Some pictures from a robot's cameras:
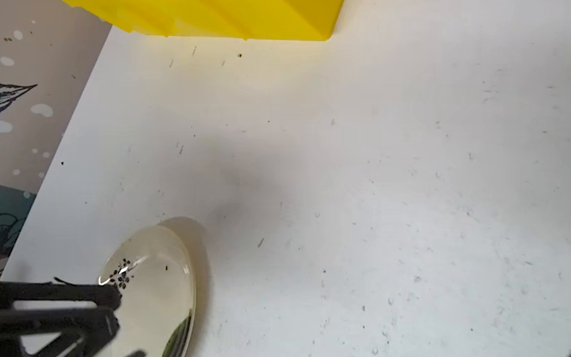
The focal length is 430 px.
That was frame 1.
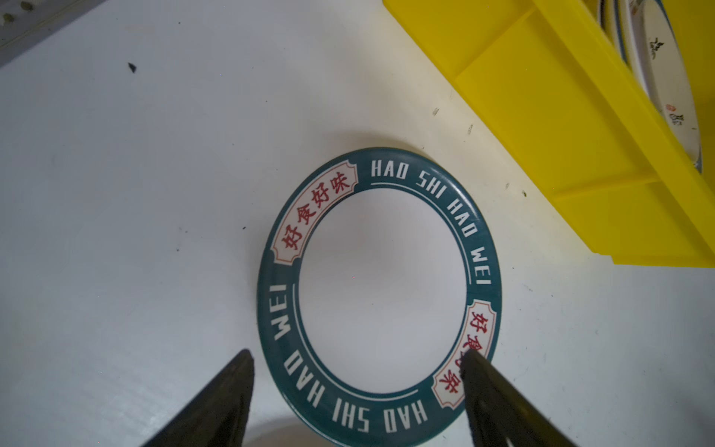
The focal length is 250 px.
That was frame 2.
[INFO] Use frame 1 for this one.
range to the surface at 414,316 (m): 0.255
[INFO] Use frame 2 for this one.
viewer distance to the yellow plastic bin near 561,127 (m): 0.201
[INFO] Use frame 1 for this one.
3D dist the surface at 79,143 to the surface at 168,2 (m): 0.289
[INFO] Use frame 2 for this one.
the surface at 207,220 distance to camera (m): 0.148
